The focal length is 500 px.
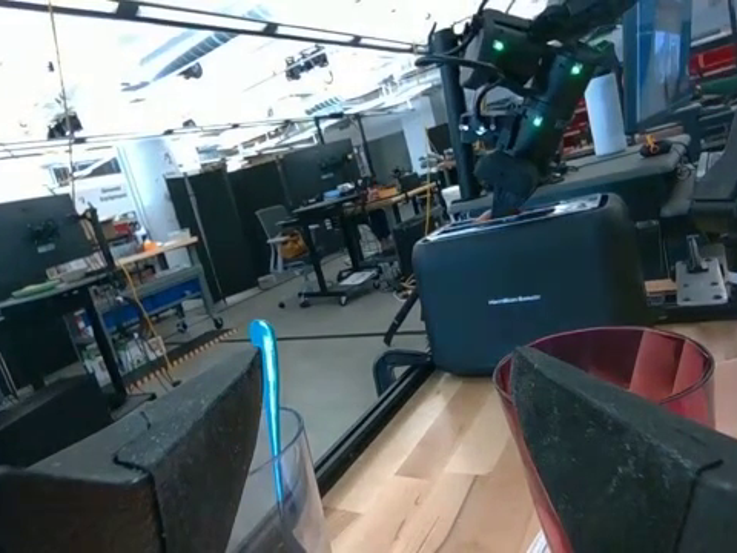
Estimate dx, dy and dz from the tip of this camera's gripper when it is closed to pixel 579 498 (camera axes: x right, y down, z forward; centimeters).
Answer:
(3.0, 1.6, -2.7)

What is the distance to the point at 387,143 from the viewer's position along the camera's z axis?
5.460 metres

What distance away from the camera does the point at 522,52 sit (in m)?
0.504

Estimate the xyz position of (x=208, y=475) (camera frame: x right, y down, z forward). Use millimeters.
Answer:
(-24, 30, 73)

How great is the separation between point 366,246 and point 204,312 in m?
1.774

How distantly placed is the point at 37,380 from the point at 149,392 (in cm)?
111.9

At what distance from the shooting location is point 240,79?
530.2cm

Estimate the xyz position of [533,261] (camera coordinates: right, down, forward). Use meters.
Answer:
(0.172, -0.015, 0.531)

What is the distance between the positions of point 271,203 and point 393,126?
1.615 m

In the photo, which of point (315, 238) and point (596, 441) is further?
point (315, 238)

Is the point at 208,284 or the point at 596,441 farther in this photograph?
the point at 208,284

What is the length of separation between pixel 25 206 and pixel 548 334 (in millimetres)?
3049

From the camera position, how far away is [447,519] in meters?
0.384

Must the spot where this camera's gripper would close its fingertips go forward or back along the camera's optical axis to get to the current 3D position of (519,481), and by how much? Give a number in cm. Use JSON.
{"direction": "forward", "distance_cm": 29.7}

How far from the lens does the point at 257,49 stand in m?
5.224

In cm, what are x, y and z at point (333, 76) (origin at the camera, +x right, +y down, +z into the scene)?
(-37.8, -215.3, 534.3)

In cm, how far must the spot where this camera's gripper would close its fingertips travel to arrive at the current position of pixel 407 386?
51.6

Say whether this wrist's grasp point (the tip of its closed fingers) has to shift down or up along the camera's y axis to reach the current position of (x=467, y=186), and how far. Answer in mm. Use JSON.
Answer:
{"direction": "up", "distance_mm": 235}

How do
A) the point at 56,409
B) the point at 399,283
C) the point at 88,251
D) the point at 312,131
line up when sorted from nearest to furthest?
1. the point at 56,409
2. the point at 88,251
3. the point at 399,283
4. the point at 312,131

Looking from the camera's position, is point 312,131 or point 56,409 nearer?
point 56,409

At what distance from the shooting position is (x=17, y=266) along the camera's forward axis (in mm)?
2615

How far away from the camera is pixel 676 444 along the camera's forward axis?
0.066 metres

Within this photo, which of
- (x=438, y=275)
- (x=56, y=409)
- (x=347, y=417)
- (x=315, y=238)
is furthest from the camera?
(x=315, y=238)

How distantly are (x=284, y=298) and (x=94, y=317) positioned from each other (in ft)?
7.708

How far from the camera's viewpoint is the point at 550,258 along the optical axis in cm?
52.3

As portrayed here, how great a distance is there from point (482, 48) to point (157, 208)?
521.8 centimetres

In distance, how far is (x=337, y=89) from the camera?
5409mm
